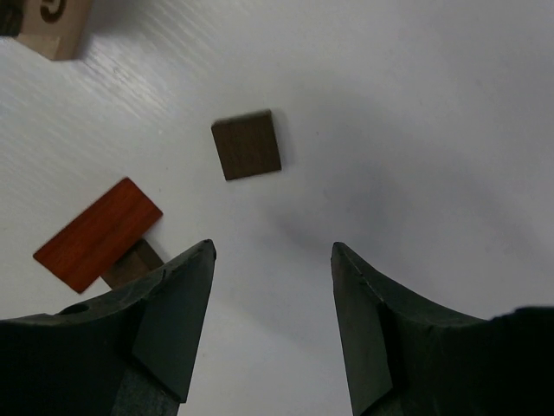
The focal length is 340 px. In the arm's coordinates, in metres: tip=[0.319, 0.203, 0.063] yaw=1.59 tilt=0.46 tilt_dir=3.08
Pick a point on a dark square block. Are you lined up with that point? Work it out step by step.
Dark square block: at (247, 145)
Where the gripper would land: (272, 202)
Gap right in the picture ≈ -0.011 m
Gap up in the picture ≈ 0.037 m
Picture right, in the arm's axes = (cos(yaw), sin(yaw)) = (cos(1.59), sin(1.59)) = (-0.019, 1.000)
Picture up, in the arm's axes = (-sin(yaw), cos(yaw)) = (-1.000, -0.019)
Move = gap right × picture right + gap up × picture up = -0.011 × (-0.019, 1.000) + 0.037 × (-1.000, -0.019) = (-0.037, -0.012) m
New position = tip + move = (0.319, 0.203) + (-0.037, -0.012) = (0.282, 0.191) m
Distance to move = √((-0.037)² + (-0.012)²) = 0.039 m
Lined up (within 0.02 m)? 0.039 ≥ 0.02, so no
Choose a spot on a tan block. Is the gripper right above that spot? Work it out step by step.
Tan block: at (56, 26)
Where the gripper would land: (272, 202)
Gap right in the picture ≈ -0.085 m
Gap up in the picture ≈ 0.089 m
Picture right, in the arm's axes = (cos(yaw), sin(yaw)) = (cos(1.59), sin(1.59)) = (-0.019, 1.000)
Picture up, in the arm's axes = (-sin(yaw), cos(yaw)) = (-1.000, -0.019)
Move = gap right × picture right + gap up × picture up = -0.085 × (-0.019, 1.000) + 0.089 × (-1.000, -0.019) = (-0.087, -0.087) m
New position = tip + move = (0.319, 0.203) + (-0.087, -0.087) = (0.232, 0.116) m
Distance to move = √((-0.087)² + (-0.087)²) = 0.123 m
Lined up (within 0.02 m)? 0.123 ≥ 0.02, so no
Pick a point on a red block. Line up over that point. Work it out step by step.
Red block: at (97, 234)
Where the gripper would land: (272, 202)
Gap right in the picture ≈ -0.091 m
Gap up in the picture ≈ -0.006 m
Picture right, in the arm's axes = (cos(yaw), sin(yaw)) = (cos(1.59), sin(1.59)) = (-0.019, 1.000)
Picture up, in the arm's axes = (-sin(yaw), cos(yaw)) = (-1.000, -0.019)
Move = gap right × picture right + gap up × picture up = -0.091 × (-0.019, 1.000) + (-0.006) × (-1.000, -0.019) = (0.008, -0.091) m
New position = tip + move = (0.319, 0.203) + (0.008, -0.091) = (0.327, 0.112) m
Distance to move = √(0.008² + (-0.091)²) = 0.091 m
Lined up before the move (within 0.02 m)? 0.091 ≥ 0.02, so no
